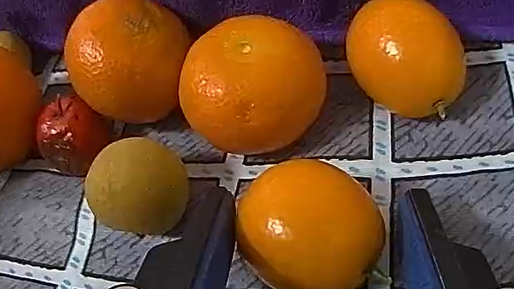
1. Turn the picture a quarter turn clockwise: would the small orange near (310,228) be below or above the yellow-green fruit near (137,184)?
below
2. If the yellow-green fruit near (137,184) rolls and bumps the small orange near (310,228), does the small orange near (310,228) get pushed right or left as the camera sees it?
right
